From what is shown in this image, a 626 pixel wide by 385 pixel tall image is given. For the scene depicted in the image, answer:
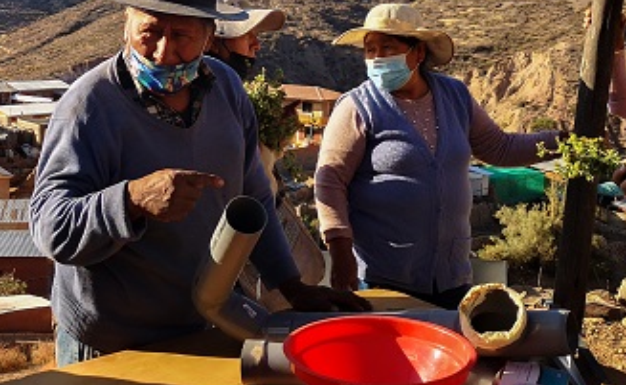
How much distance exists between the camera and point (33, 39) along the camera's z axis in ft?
160

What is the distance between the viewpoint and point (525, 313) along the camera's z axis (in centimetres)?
220

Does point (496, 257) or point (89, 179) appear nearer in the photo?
point (89, 179)

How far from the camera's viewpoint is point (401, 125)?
356 cm

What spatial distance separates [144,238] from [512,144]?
1956mm

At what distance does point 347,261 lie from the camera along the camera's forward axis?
11.5 feet

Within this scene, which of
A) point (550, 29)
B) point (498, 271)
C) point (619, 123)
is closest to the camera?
point (498, 271)

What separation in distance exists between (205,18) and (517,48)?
2866cm

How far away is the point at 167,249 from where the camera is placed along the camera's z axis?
2.50 metres

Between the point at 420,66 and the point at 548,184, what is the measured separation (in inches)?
485

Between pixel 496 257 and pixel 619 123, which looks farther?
pixel 619 123

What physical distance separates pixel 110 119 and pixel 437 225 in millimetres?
1577

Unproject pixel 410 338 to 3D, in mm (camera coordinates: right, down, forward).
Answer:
(227, 346, 2168)

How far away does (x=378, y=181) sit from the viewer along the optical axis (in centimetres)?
355

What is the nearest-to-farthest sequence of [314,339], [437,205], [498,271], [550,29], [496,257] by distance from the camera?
[314,339], [437,205], [498,271], [496,257], [550,29]

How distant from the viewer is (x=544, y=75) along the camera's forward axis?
2622cm

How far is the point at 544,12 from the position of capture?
3437cm

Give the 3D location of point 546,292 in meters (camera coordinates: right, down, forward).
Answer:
(1.96, 0.85, 7.98)

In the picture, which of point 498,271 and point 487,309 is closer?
point 487,309

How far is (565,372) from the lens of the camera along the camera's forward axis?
2.12m

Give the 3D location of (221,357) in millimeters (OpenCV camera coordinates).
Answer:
(-257, 461, 2467)

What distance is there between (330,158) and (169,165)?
3.81ft

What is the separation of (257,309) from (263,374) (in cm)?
29
